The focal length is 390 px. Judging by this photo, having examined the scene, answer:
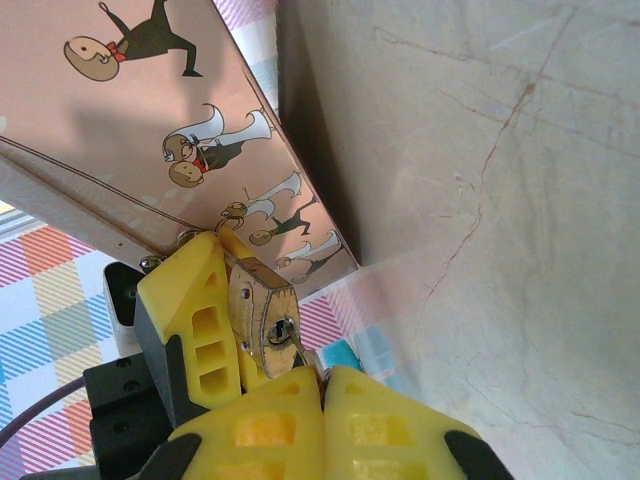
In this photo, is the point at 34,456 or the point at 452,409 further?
the point at 34,456

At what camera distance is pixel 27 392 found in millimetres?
704

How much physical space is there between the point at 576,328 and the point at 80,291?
0.850 metres

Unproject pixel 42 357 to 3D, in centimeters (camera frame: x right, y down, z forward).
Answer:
(-50.6, 21.5, 72.1)

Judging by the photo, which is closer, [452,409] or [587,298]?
[587,298]

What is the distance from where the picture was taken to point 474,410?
159 mm

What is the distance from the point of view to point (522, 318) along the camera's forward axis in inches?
3.79

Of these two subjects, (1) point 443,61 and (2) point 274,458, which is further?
(1) point 443,61

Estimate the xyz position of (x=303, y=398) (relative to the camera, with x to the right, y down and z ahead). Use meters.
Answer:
(-0.002, 0.030, 0.075)

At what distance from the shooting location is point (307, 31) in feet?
0.557

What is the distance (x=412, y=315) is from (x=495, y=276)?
95 millimetres

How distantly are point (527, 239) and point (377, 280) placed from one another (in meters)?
0.155

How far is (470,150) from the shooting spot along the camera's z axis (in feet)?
0.291

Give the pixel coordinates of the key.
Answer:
(306,358)

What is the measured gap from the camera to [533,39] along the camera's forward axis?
0.060m

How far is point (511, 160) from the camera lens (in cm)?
7.7

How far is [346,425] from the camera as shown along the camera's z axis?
6.7 centimetres

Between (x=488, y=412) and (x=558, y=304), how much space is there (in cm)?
8.3
